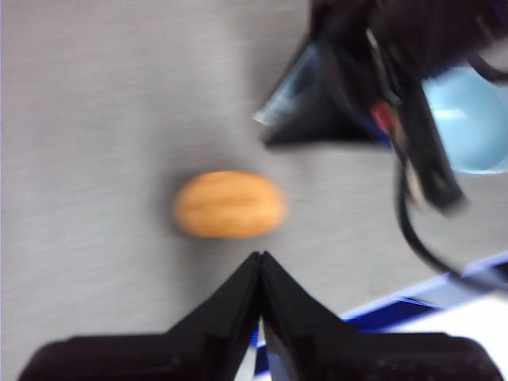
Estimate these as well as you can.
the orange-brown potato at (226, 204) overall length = 11.1 cm
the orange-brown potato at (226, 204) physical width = 5.8 cm
